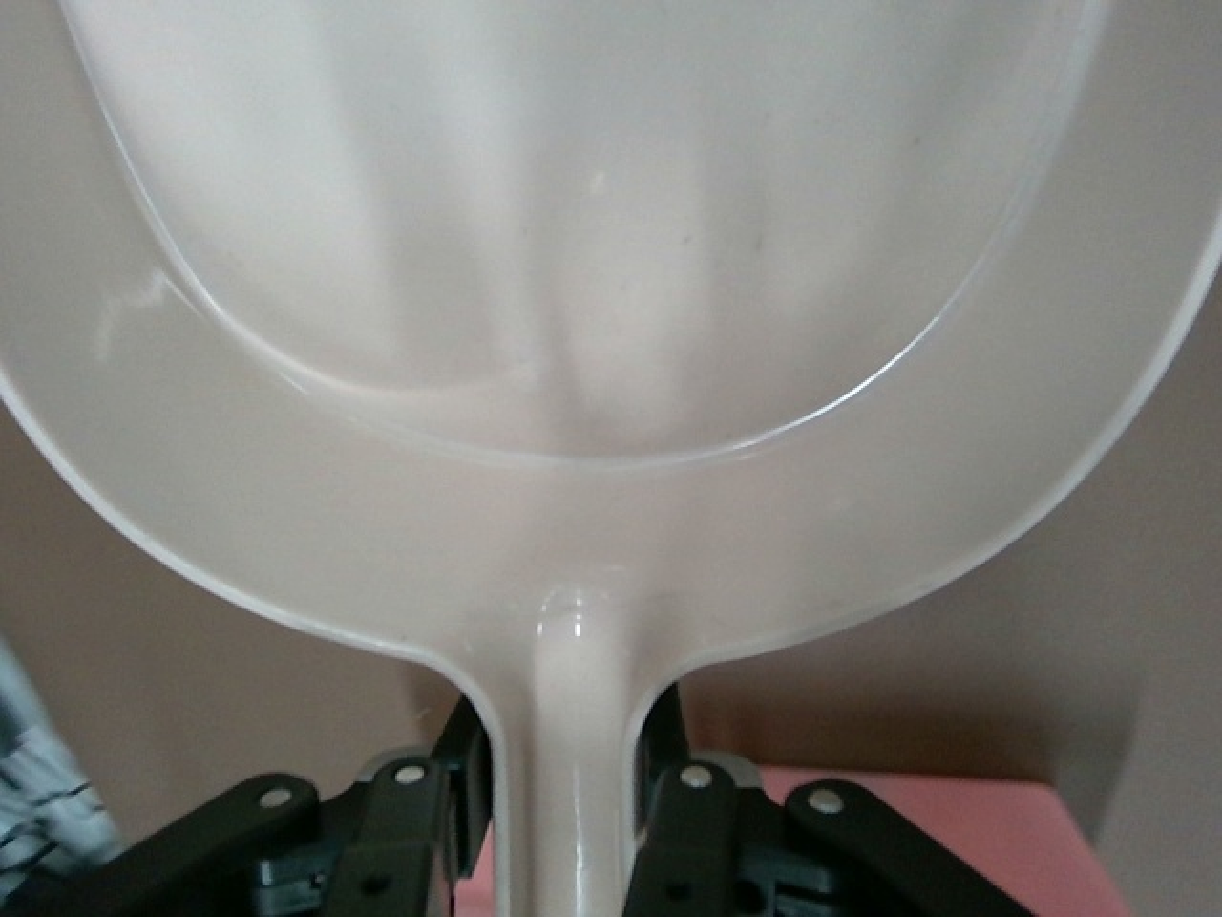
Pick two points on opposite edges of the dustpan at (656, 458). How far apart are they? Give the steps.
True span ≈ 17.8 cm
Edge pixels: (48, 458), (1096, 458)
Apparent span = 1096 - 48 = 1048 px
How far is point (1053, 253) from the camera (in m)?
0.147
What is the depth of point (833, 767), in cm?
35.0
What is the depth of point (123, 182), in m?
0.155
